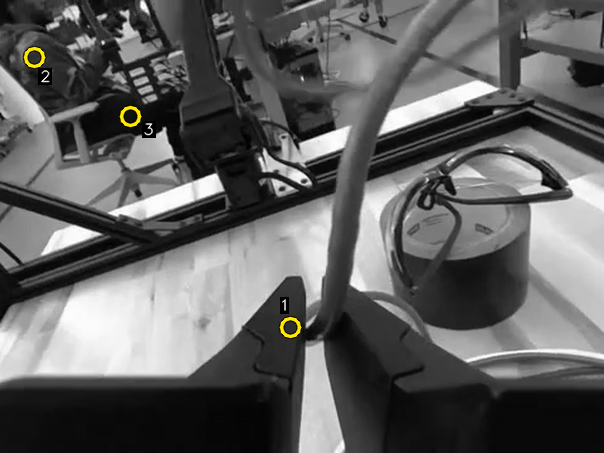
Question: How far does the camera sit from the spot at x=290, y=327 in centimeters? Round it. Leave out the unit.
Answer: 7

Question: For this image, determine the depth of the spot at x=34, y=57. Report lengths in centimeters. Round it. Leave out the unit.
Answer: 193

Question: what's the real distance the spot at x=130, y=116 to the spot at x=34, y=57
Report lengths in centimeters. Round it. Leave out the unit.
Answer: 52

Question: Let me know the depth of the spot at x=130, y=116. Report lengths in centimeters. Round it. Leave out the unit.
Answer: 211

